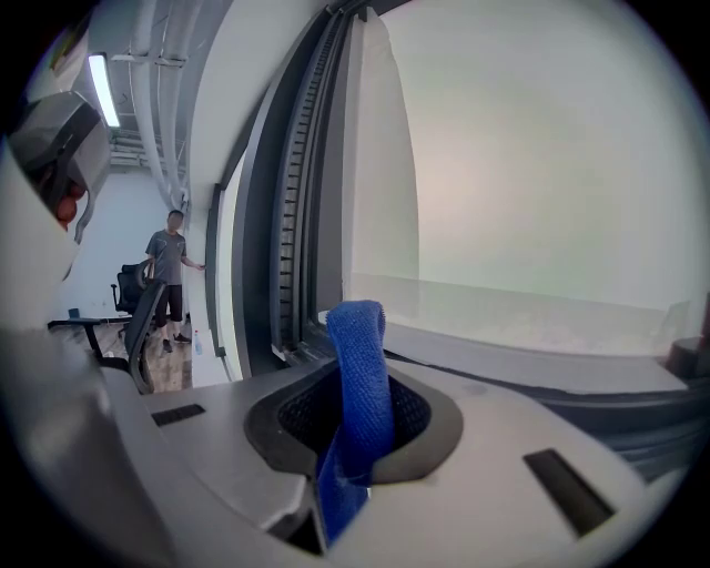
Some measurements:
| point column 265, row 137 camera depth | 146 millimeters |
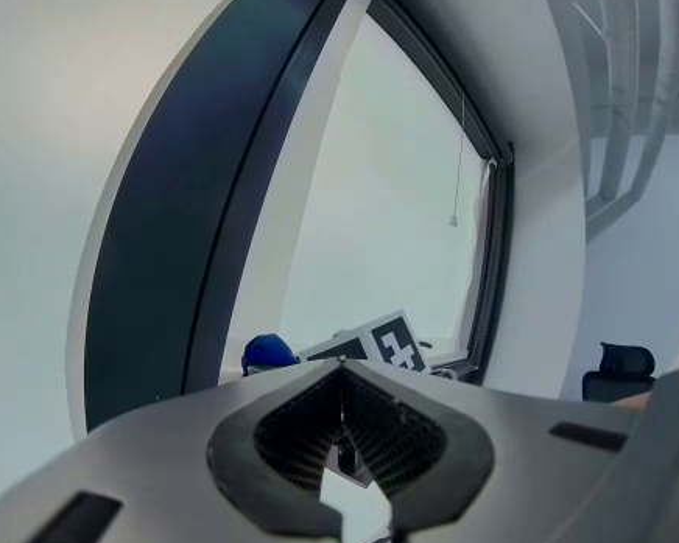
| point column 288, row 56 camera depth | 192 millimeters |
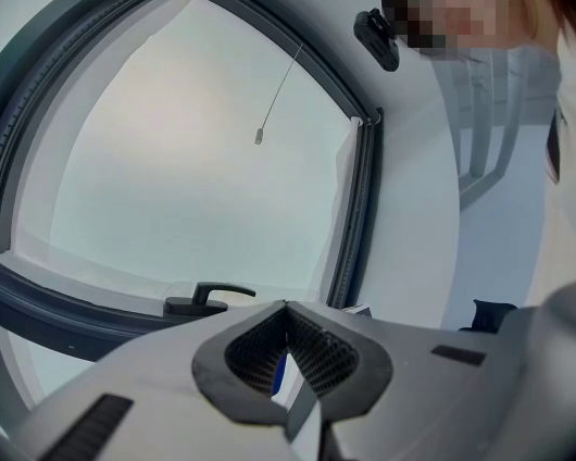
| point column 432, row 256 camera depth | 359 millimeters |
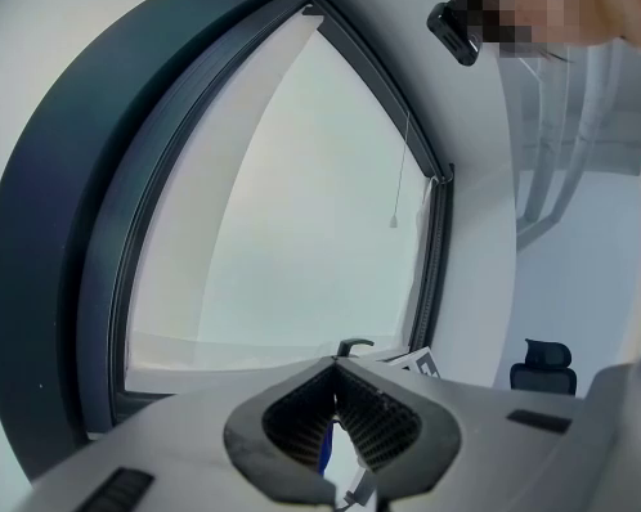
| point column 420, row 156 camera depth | 627 millimeters |
